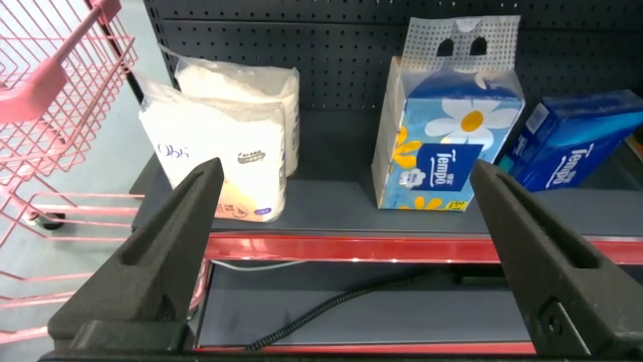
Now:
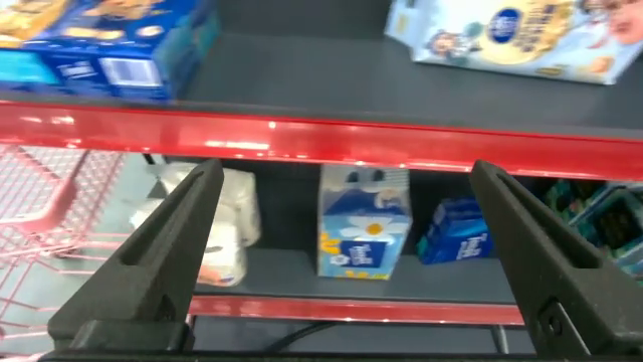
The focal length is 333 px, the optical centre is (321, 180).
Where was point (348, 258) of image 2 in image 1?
[423, 176]
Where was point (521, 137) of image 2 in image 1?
out of view
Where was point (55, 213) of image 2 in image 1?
[34, 97]
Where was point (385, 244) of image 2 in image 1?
[479, 149]
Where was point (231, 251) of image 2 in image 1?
[275, 164]
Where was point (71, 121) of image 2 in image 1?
out of view
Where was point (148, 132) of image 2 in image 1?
out of view
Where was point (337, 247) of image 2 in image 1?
[414, 156]
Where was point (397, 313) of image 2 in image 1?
[479, 251]
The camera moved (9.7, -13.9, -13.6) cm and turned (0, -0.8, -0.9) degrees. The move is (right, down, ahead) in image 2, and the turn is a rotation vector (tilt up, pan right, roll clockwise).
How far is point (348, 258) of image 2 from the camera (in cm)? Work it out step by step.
Same point in image 1: (423, 176)
Lens distortion: small
Corrected for the turn = (423, 176) rotated by (0, 0.8, 0.9) degrees = (428, 178)
Shift in x = 428 − 348 = 80 px
Pixels from centre = 428 − 321 = 107 px
Depth = (focal length × move right − pixels from centre × move ahead) / shift = (333 × 9.7 − 107 × (-13.6)) / 80 = (3230.1 − (-1455.2)) / 80 = 4685.3 / 80 = 58.6 cm
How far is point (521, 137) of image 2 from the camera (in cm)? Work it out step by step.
Same point in image 1: out of view, so can't triangulate
Depth ≈ 29.8 cm
